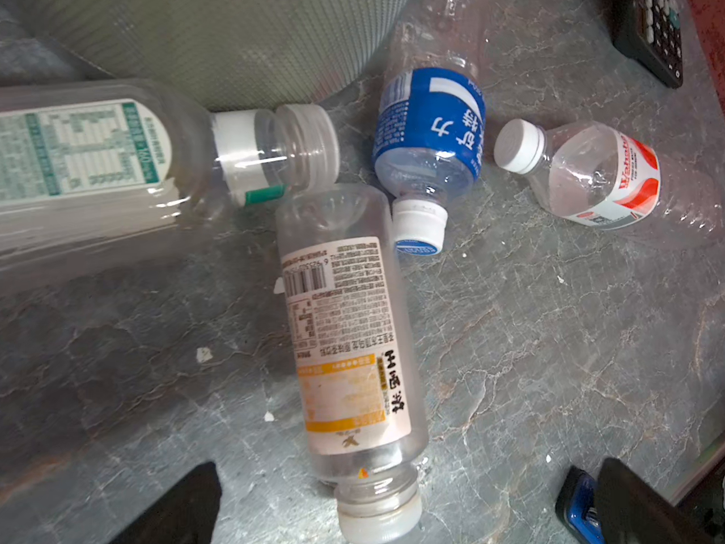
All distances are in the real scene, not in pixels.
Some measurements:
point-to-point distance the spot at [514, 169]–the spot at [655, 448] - 258 millimetres.
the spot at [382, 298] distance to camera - 173 millimetres.
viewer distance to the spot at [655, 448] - 301 millimetres.
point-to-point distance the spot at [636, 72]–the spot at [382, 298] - 418 millimetres.
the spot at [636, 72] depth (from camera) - 381 millimetres.
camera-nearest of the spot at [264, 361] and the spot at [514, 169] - The spot at [264, 361].
